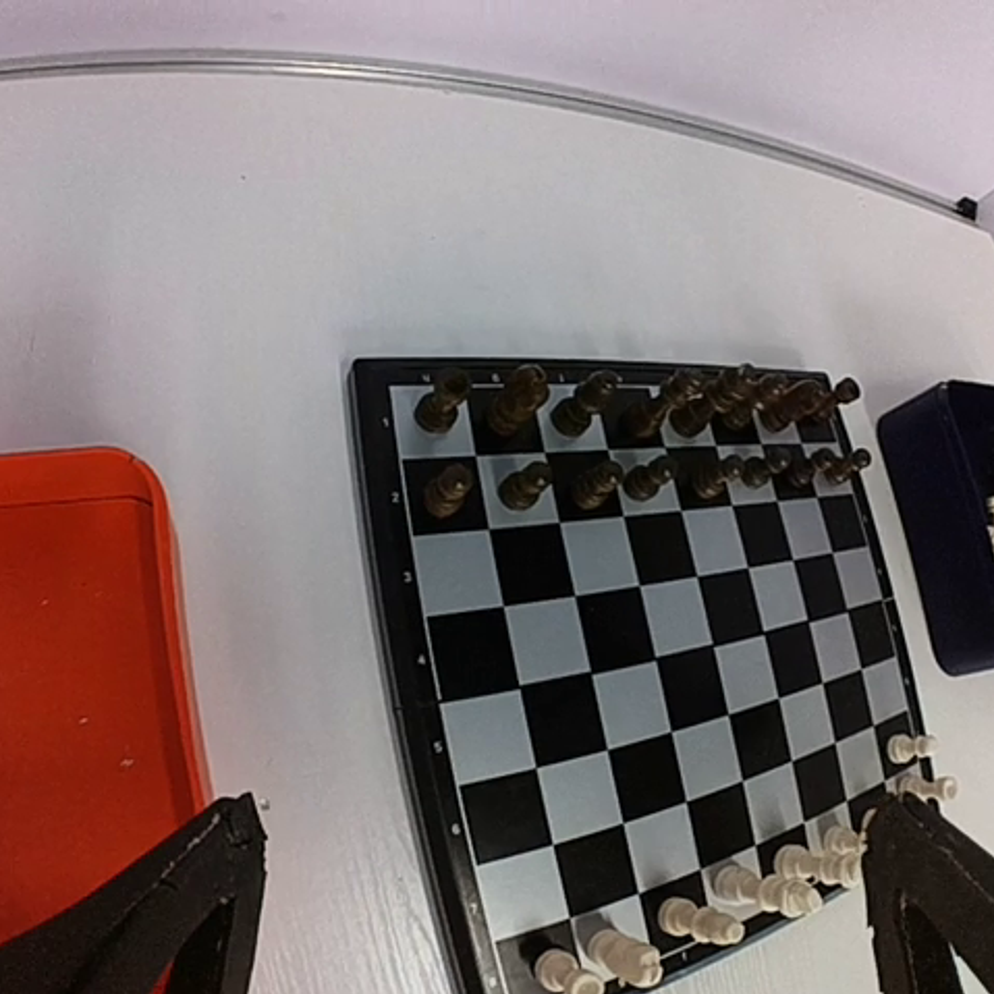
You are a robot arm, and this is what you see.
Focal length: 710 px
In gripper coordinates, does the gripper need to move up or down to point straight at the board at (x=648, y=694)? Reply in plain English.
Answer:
It's down in the gripper's frame.
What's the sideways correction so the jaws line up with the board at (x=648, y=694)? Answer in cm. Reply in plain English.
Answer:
About 3.4 cm right.
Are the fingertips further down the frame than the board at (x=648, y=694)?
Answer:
Yes.
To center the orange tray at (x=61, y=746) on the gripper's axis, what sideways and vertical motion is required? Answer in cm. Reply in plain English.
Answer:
Move 18.0 cm left and 7.9 cm down.
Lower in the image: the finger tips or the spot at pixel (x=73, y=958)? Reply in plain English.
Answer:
The spot at pixel (x=73, y=958) is lower in the image.
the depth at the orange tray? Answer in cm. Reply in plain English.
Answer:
19.6 cm.
